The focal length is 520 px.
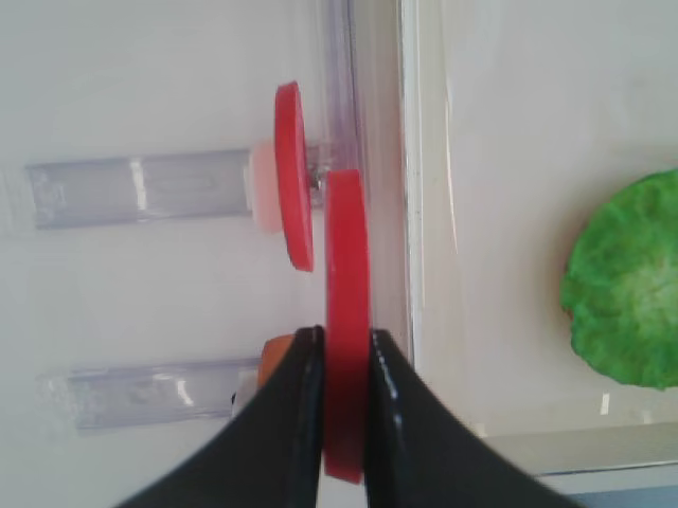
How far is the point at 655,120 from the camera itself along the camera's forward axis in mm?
263

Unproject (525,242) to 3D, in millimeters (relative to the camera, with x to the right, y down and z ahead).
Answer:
(99, 6, 277)

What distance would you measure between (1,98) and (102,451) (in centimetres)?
19.6

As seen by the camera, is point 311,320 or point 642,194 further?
point 311,320

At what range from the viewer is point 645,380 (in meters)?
0.272

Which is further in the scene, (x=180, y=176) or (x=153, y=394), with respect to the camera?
(x=153, y=394)

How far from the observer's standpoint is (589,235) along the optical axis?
0.254 m

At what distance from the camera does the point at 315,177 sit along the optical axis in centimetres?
26.3

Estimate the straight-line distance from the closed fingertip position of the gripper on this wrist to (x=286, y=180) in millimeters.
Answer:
80

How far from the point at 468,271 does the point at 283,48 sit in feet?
0.492

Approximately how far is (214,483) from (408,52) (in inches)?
9.09

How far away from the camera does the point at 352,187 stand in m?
0.115

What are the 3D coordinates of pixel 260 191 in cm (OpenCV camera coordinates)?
(-3.2, -1.6, 20.8)

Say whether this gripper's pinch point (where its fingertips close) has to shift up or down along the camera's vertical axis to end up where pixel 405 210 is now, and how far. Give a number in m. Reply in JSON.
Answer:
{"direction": "up", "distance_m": 0.039}

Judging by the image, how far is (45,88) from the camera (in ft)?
0.839

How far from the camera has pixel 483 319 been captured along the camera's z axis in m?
0.286

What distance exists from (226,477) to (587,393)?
287mm

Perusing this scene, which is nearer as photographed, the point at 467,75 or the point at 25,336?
the point at 467,75

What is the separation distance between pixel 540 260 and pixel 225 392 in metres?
0.187

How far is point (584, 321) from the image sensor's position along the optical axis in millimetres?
264

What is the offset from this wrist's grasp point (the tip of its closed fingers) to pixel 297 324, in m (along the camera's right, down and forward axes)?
(-0.024, 0.023, 0.163)

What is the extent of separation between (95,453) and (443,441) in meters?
0.287

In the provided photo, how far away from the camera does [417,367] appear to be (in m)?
0.286

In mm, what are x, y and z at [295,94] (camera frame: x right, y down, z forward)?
(-17, -52, 197)

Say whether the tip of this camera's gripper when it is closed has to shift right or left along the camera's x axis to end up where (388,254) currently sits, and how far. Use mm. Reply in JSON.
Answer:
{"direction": "right", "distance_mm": 25}
